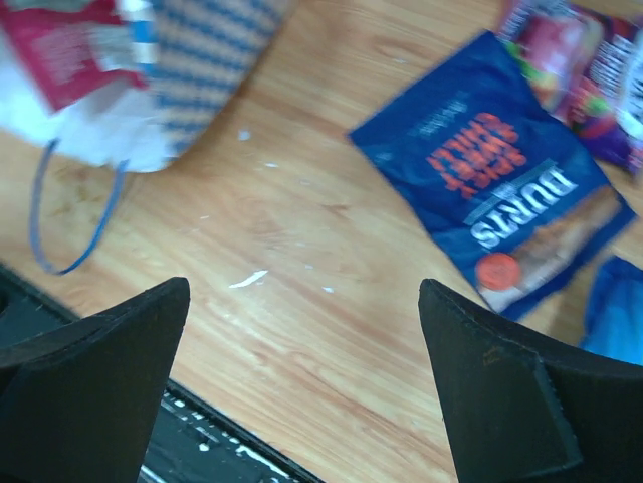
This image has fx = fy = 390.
Suppose two copies of the dark blue bag located at (491, 201) slid sideways at the same speed in opposite directions. Which way, left or right, is the one that exits the photo first going? right
Which half of the picture (right or left) would you mask so that the purple packet located at (582, 71) stays visible? left
